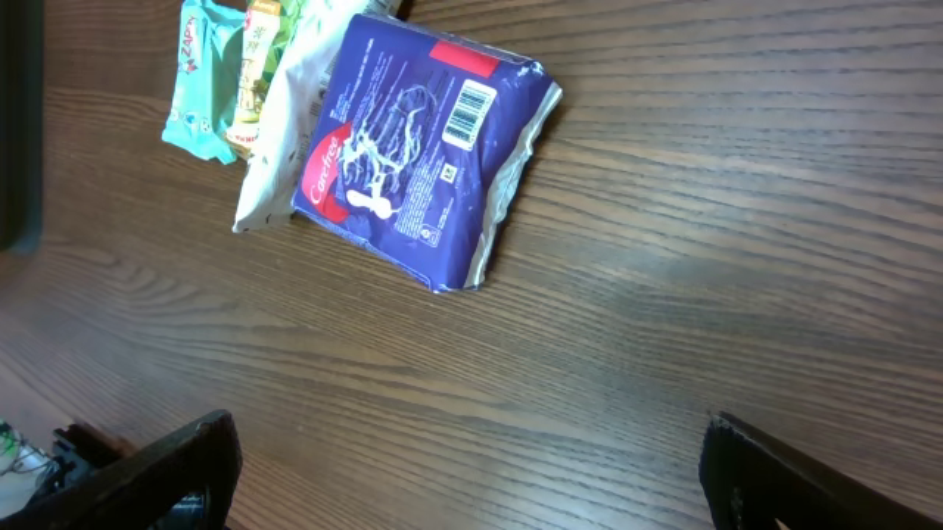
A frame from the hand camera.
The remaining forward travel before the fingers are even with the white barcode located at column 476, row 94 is 179 mm.
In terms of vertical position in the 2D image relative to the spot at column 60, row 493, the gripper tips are further up.
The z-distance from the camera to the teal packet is 352 mm.
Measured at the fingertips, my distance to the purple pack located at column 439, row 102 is 192 mm.
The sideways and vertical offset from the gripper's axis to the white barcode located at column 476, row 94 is 4 mm to the right and 49 mm up.
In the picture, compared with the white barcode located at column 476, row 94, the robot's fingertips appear lower.
